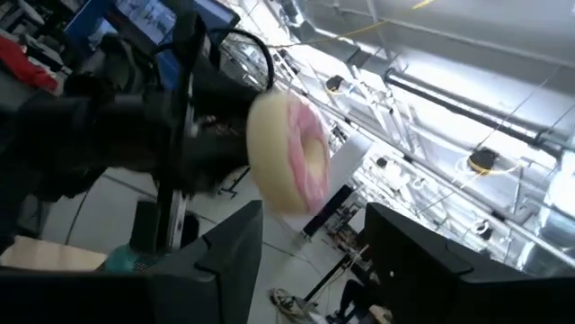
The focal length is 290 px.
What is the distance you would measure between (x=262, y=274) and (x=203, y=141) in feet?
12.47

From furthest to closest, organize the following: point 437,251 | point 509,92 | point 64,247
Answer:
point 509,92, point 64,247, point 437,251

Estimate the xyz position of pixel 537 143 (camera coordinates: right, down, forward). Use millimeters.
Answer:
(2394, -190, 2795)

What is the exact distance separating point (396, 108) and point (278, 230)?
310.4cm

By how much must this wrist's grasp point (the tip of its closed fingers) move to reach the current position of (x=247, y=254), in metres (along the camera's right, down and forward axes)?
(-0.022, 0.007, -0.026)

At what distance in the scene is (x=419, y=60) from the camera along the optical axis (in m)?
3.50

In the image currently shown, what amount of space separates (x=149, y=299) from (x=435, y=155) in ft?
17.02

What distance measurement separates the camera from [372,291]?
10.582 ft

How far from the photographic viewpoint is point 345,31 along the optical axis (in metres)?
4.15

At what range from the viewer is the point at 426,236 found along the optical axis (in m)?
0.08

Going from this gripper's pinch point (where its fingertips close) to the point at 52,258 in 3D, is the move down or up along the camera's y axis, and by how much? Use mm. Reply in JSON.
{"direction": "down", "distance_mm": 187}

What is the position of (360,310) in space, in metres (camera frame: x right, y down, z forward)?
(0.823, 1.661, 3.317)

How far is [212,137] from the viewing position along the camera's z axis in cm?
19.0

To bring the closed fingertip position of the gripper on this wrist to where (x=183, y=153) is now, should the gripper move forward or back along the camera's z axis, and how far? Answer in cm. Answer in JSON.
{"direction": "forward", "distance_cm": 7.5}

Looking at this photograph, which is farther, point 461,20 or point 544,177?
point 544,177

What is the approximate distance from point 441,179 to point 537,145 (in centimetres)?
165.5

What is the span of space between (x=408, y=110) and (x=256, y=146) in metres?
4.61

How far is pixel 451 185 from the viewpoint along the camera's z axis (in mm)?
4288

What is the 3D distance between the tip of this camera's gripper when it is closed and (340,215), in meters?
6.44

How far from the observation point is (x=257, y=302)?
313.1 cm

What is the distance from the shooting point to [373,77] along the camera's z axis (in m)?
4.12

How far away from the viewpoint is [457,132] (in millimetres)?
3856

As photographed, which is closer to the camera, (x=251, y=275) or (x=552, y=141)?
(x=251, y=275)

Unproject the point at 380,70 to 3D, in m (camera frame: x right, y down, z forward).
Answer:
(1.244, -1.248, 3.951)

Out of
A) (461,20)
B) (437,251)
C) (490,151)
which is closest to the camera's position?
(437,251)

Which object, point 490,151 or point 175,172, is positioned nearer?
point 175,172

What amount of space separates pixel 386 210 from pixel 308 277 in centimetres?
498.6
